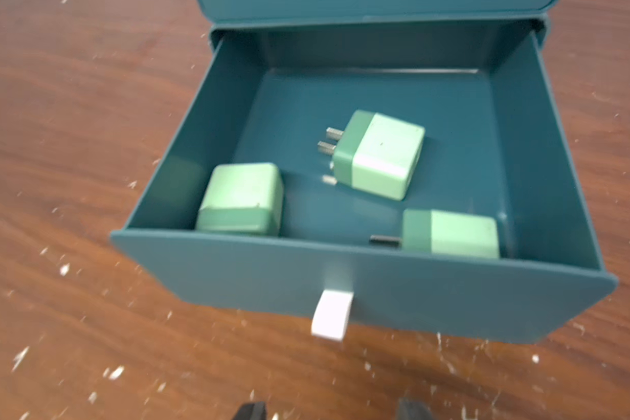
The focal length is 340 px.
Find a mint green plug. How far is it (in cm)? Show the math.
Position in the image: (374, 153)
Edge pixels: (338, 142), (415, 166)
Size in pixels = √((415 - 338)² + (166 - 142)²) = 81 px
Actual size ≈ 4.7 cm
Depth = focal length · actual size / size in pixels = 340 · 4.7 / 81 = 19.7 cm
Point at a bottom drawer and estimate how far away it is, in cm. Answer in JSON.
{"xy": [452, 76], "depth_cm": 26.2}
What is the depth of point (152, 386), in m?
0.174
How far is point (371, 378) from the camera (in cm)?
16.5
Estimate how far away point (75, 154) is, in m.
0.282
